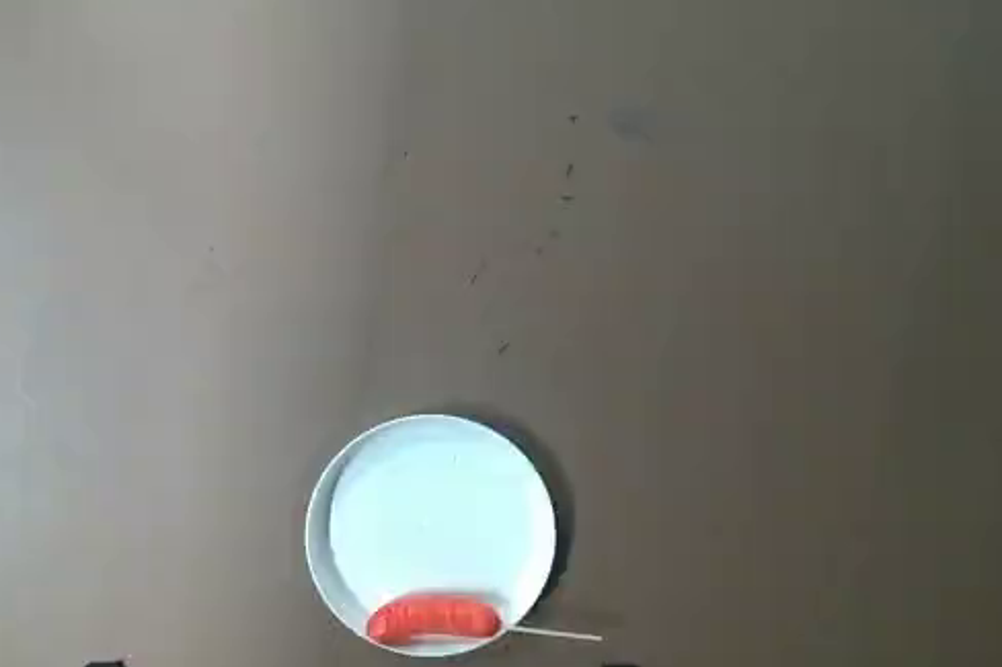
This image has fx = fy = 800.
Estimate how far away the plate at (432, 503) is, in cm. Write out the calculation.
Actual size ≈ 18.3 cm
Opposite edges: (306, 527), (554, 523)
Apparent size = √((554 - 306)² + (527 - 523)²) = 248 px
Depth = focal length × actual size / apparent size = 800 × 18.3 / 248 = 59.0 cm
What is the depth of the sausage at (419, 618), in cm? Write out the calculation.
Actual size ≈ 9.5 cm
Opposite edges: (367, 623), (496, 611)
Apparent size = √((496 - 367)² + (623 - 611)²) = 130 px
Depth = focal length × actual size / apparent size = 800 × 9.5 / 130 = 58.5 cm
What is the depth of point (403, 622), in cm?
58.2
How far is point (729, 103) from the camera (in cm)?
56.5
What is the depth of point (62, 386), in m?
0.59
